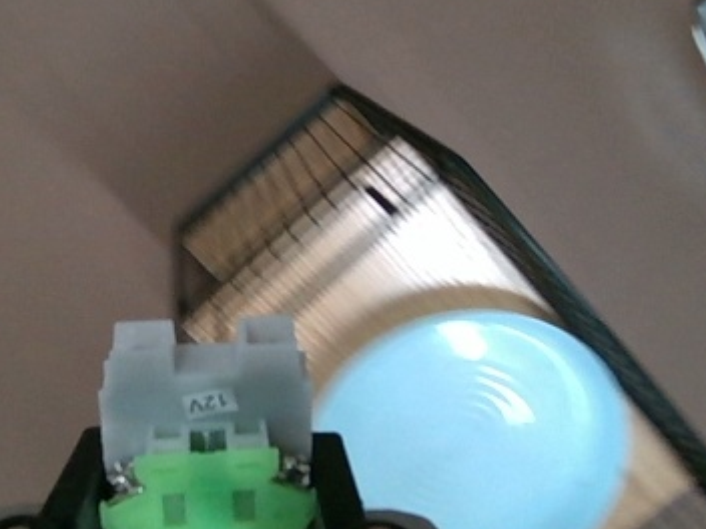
Does the red button @ (x=207, y=489) appear closer to the camera than point (x=29, y=217) in this picture? Reply YES or NO. YES.
Tell me the distance between the red button @ (x=207, y=489) and point (x=29, y=217). 44.5cm.
What's the range from the camera to point (x=460, y=377)? 44.6cm.
Which would the camera see as farther away: point (x=368, y=421) or point (x=646, y=203)? Point (x=646, y=203).
